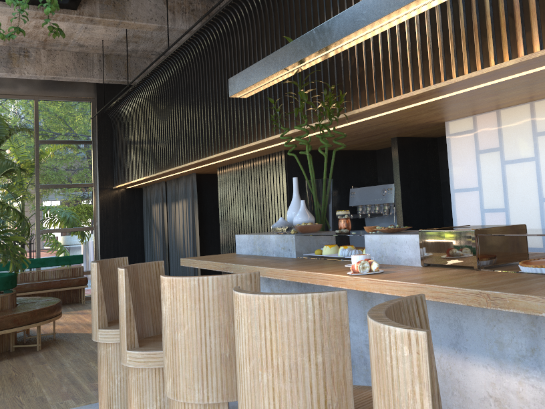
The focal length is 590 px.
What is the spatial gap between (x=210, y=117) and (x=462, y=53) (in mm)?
4143

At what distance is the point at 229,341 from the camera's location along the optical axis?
7.84ft

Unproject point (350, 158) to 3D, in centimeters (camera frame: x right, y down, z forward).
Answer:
(90, -53, 680)

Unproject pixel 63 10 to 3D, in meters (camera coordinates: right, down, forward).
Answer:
(-2.59, -2.42, 7.57)

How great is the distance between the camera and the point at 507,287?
6.23ft

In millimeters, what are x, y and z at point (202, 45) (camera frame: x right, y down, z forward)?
(-824, -1876, 7008)

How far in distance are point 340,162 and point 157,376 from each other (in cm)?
409

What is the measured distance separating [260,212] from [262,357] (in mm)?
5336

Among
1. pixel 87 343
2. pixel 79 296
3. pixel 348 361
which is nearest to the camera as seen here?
pixel 348 361

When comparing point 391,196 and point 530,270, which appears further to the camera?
point 391,196

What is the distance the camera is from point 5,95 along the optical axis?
11.2 meters

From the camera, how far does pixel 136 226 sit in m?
11.9

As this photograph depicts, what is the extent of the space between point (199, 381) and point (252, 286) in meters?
0.41

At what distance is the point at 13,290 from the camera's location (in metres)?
7.77

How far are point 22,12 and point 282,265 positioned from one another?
506 centimetres

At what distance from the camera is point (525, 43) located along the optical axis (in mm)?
2821

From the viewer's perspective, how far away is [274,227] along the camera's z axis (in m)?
4.13

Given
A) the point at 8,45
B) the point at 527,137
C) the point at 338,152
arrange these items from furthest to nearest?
the point at 8,45 > the point at 338,152 > the point at 527,137

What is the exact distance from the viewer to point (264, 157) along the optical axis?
693cm

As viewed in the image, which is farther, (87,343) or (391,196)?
(87,343)

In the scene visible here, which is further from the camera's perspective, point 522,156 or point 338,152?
point 338,152

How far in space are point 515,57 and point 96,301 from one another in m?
2.85

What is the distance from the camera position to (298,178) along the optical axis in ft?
21.3
